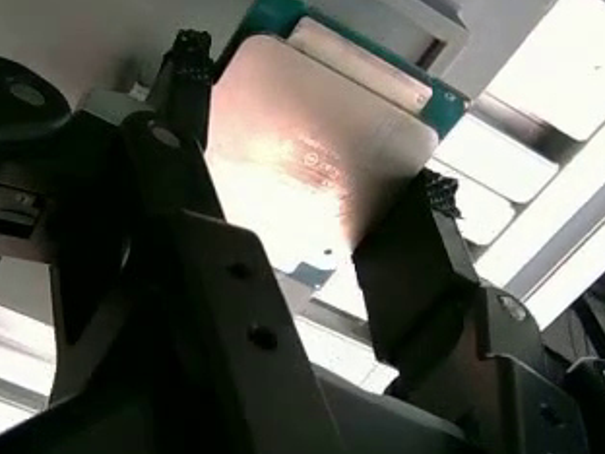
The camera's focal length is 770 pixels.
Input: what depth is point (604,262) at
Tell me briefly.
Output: From the lens, point (604,262) is about 9.2 inches away.
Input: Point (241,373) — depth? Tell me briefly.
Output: Measured from the camera, point (241,373) is 2.9 inches away.
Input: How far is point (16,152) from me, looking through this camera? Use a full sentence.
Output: From the look of it, point (16,152) is 3.8 inches from the camera.
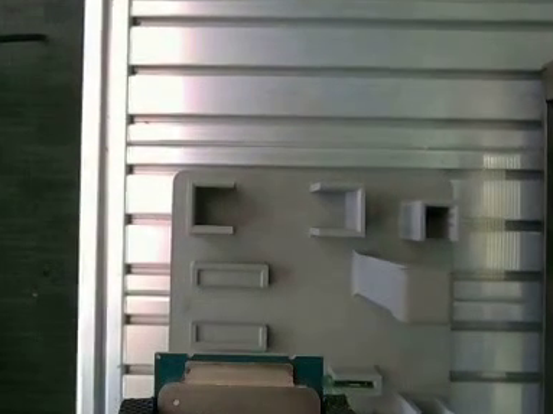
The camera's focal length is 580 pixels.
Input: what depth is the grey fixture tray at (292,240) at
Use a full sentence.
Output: From the lens, the grey fixture tray at (292,240) is about 17.8 inches away.
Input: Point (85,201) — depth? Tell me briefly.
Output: Measured from the camera, point (85,201) is 17.4 inches away.
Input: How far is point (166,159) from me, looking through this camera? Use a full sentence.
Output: From the look of it, point (166,159) is 17.8 inches from the camera.
